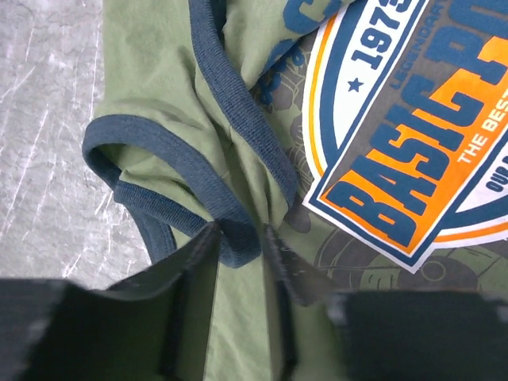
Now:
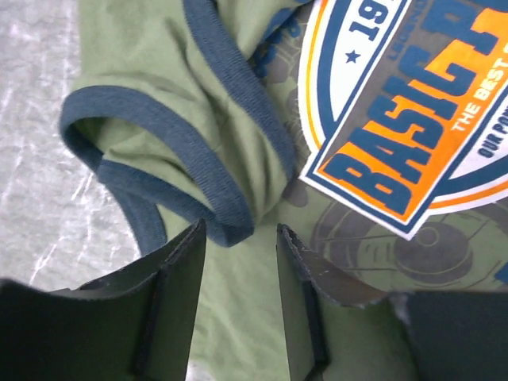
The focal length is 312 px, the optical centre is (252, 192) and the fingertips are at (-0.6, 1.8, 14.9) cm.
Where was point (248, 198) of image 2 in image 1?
[255, 223]
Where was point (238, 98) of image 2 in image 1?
[239, 127]
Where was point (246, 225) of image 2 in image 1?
[253, 248]
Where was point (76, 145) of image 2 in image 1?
[98, 166]
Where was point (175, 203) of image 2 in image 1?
[184, 223]
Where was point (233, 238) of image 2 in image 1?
[240, 259]
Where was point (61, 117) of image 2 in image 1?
[84, 142]
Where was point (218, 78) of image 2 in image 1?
[221, 107]
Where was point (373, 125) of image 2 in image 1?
[376, 153]
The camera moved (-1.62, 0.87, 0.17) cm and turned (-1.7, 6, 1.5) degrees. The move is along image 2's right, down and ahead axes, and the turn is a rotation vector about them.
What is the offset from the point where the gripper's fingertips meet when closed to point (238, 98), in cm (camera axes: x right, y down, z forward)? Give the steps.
Match in image 1: (239, 127)
Lens distortion: small
Without the rotation = (239, 127) rotated by (1.7, -6, -1.5) degrees = (204, 117)
Parallax in x = 204 - 238 = -34 px
Pixels from centre = 204 - 252 = -48 px
Depth = (focal length · move right - pixels from centre · move ahead) / parallax = (312 · (-1.62) - (-48) · 0.17) / (-34) = (-505.44 - (-8.16)) / (-34) = -497.28 / (-34) = 14.6 cm
Right of the camera = (x - centre x) · depth / focal length = (238 - 252) · 14.6 / 312 = -0.7 cm
Down from the camera = (y - centre y) · depth / focal length = (98 - 192) · 14.6 / 312 = -4.4 cm
From the fingertips = (right, down, depth) - fingertips = (-0.7, -4.4, 14.6) - (-0.6, 1.8, 14.9) = (-0.1, -6.2, -0.3) cm
Between the fingers? no
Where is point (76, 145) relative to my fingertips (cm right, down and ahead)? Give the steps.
Match in image 1: (98, 166)
Lens distortion: small
Without the rotation = (98, 166) rotated by (1.7, -6, -1.5) degrees = (54, 160)
Parallax in x = 54 - 76 = -22 px
Pixels from centre = 54 - 252 = -198 px
Depth = (focal length · move right - pixels from centre · move ahead) / parallax = (312 · (-1.62) - (-198) · 0.17) / (-22) = (-505.44 - (-33.66)) / (-22) = -471.78 / (-22) = 21.4 cm
Right of the camera = (x - centre x) · depth / focal length = (76 - 252) · 21.4 / 312 = -12.1 cm
Down from the camera = (y - centre y) · depth / focal length = (145 - 192) · 21.4 / 312 = -3.2 cm
From the fingertips = (right, down, depth) - fingertips = (-12.1, -3.2, 21.4) - (-0.6, 1.8, 14.9) = (-11.5, -5.0, 6.5) cm
Between the fingers? no
